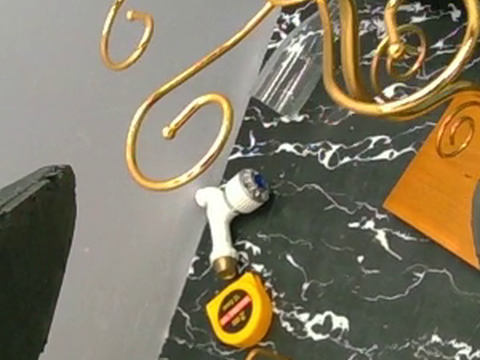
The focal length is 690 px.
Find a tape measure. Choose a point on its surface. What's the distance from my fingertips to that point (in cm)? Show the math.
Where the fingertips would meet: pixel (270, 183), depth ≈ 14.9 cm
Tape measure: pixel (240, 311), depth ≈ 62.8 cm
Ahead = object depth − fingertip depth = 62.8 − 14.9 = 47.9 cm
Right of the fingertips ≈ -3.5 cm
Down from the fingertips ≈ 17.3 cm
Distance = √(ahead² + right² + down²) = √(47.9² + (-3.5)² + 17.3²) = 51.0 cm
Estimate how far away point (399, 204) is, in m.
0.582
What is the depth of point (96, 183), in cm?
63.9
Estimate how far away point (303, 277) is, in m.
0.626
